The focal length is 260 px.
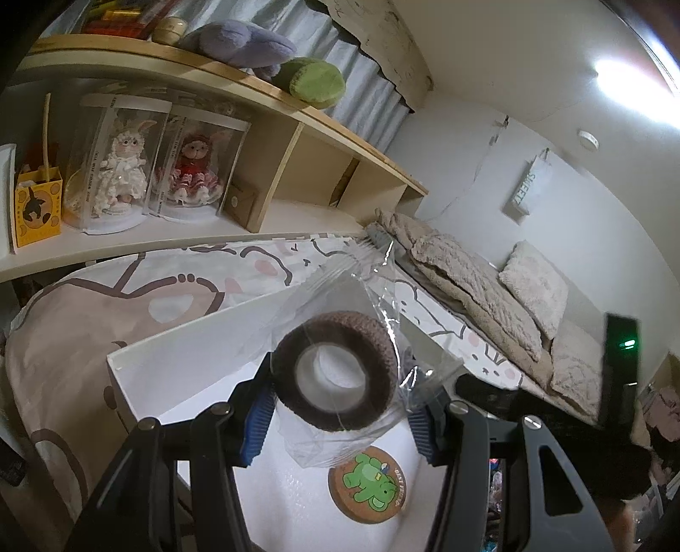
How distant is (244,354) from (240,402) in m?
0.192

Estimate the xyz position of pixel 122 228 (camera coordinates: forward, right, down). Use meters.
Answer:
(0.309, -0.349, -0.084)

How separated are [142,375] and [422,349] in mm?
315

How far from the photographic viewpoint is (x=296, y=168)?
848 millimetres

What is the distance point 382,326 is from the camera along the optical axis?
95 mm

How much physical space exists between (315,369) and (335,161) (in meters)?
1.022

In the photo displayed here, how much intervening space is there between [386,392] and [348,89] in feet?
3.499

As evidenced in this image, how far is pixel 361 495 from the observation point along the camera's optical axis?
0.637ft

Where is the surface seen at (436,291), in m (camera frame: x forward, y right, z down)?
(0.883, 0.343, 0.053)

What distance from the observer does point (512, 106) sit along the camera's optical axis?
2.855ft

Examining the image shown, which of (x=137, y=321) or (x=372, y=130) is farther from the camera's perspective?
(x=372, y=130)

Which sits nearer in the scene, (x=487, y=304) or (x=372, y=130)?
(x=487, y=304)

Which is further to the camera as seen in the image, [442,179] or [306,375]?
[442,179]

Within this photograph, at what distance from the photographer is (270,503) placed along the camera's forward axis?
0.512 ft

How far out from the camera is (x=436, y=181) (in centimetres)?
127.5

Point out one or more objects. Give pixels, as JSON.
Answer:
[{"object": "clear plastic bag", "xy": [382, 306]}]

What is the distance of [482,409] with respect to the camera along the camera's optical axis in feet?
0.444

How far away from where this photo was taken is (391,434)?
297mm
